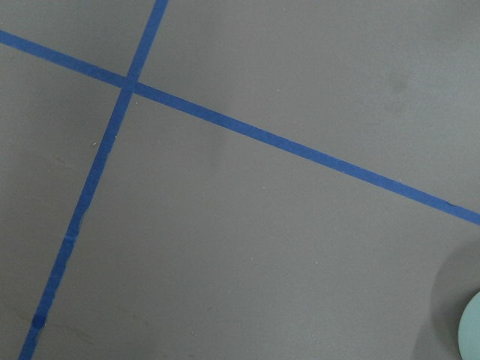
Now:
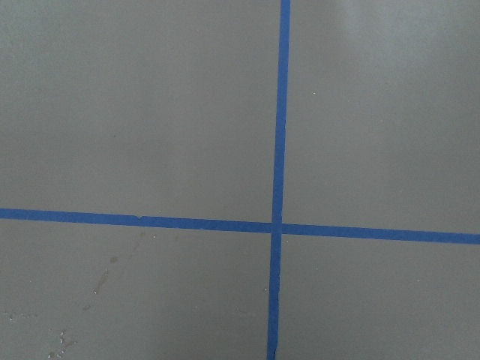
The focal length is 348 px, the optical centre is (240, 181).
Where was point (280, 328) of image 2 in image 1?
[97, 191]
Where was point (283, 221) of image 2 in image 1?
[138, 80]
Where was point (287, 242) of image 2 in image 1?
[136, 104]
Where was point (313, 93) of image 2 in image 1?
out of view
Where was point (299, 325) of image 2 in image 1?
[119, 194]
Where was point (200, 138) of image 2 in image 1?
out of view
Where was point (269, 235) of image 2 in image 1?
[119, 89]
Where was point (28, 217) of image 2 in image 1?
out of view
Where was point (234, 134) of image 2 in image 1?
out of view
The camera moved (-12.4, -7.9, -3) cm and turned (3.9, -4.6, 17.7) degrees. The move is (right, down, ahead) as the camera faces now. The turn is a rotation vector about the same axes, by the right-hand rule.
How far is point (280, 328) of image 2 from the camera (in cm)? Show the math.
Match in image 1: (97, 191)
Lens distortion: small
Corrected for the turn = (97, 191) rotated by (-3.9, 4.6, -17.7) degrees = (140, 252)
Parallax in x = 140 - 280 = -140 px
Pixels from centre = 140 - 240 = -100 px
Depth = (focal length · move right - pixels from centre · move ahead) / parallax = (348 · (-12.4) - (-100) · (-3)) / (-140) = (-4315.2 - 300) / (-140) = -4615.2 / (-140) = 33.0 cm
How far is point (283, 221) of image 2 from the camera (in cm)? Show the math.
Match in image 1: (138, 80)
Lens distortion: small
Corrected for the turn = (138, 80) rotated by (-3.9, 4.6, -17.7) degrees = (147, 137)
Parallax in x = 147 - 283 = -136 px
Pixels from centre = 147 - 240 = -93 px
Depth = (focal length · move right - pixels from centre · move ahead) / parallax = (348 · (-12.4) - (-93) · (-3)) / (-136) = (-4315.2 - 279) / (-136) = -4594.2 / (-136) = 33.8 cm
